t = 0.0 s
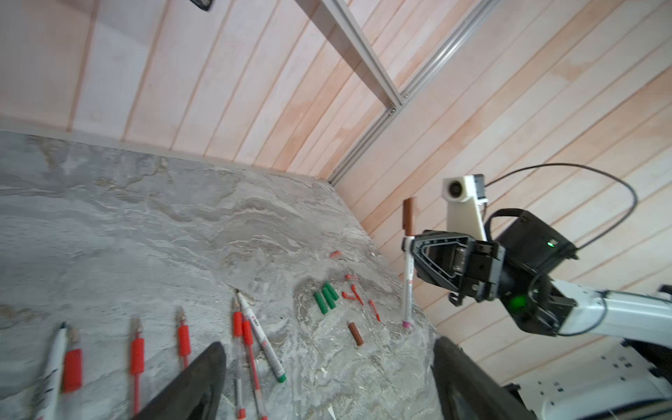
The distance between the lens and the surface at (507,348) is seventy-three centimetres.
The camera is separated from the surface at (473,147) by seventy-four centimetres.
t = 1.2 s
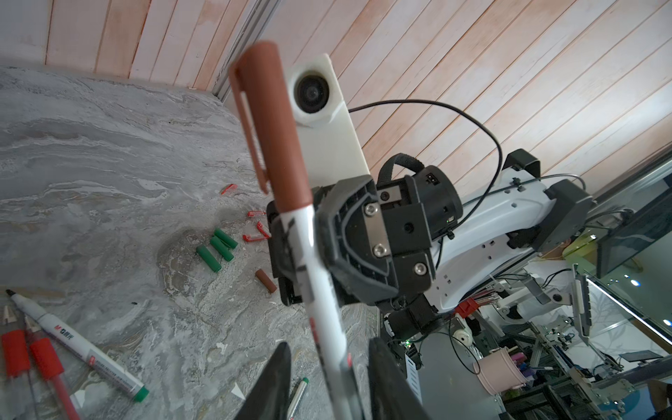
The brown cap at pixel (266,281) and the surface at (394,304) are twenty-eight centimetres apart.
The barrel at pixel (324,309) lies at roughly eight centimetres from the camera.
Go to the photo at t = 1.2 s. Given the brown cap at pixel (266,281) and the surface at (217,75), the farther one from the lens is the surface at (217,75).
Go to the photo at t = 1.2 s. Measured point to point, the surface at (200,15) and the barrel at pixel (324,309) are sixty-nine centimetres apart.
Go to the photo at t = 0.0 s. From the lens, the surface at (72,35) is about twenty-nine centimetres away.
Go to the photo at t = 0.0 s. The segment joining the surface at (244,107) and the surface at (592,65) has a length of eighty-seven centimetres.
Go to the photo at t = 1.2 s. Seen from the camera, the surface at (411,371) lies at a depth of fifty-one centimetres.
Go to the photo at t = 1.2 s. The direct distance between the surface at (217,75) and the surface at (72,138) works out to forty-seven centimetres.
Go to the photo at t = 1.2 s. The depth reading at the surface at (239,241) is forty centimetres.
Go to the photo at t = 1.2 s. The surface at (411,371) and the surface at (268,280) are thirty-seven centimetres apart.
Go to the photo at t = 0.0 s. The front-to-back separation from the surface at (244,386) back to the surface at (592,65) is thirty-two centimetres.
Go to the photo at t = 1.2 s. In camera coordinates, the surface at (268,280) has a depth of thirty-eight centimetres.
